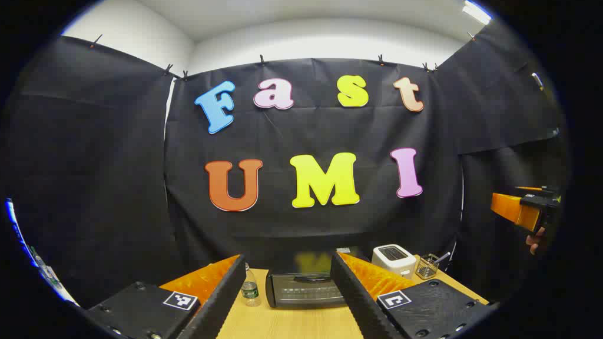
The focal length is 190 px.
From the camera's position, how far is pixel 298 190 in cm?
92.1

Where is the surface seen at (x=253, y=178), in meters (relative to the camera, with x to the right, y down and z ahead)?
(-0.239, 0.048, 0.913)

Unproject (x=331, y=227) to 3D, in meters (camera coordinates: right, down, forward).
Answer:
(0.154, 0.328, 0.891)

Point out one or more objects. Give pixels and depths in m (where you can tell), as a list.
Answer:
- electric oven (304, 289): 0.459 m
- clear bottle (249, 292)

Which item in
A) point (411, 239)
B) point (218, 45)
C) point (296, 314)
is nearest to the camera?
point (296, 314)

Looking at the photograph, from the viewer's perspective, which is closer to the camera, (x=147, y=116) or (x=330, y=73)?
(x=147, y=116)

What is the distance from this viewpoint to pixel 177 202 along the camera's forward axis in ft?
2.736

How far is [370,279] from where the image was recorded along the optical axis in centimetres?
9.3

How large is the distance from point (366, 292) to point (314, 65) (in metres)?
1.214

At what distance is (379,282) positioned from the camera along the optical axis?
0.087 m

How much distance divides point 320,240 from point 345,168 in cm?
43.1

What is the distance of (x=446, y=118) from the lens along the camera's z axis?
918 millimetres

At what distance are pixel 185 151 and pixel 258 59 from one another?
2.773 feet

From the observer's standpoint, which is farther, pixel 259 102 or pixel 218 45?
pixel 218 45

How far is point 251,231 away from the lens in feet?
2.877

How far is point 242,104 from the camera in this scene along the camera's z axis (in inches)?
37.37

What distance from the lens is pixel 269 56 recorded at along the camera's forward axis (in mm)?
1056

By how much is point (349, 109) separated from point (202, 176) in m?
0.896
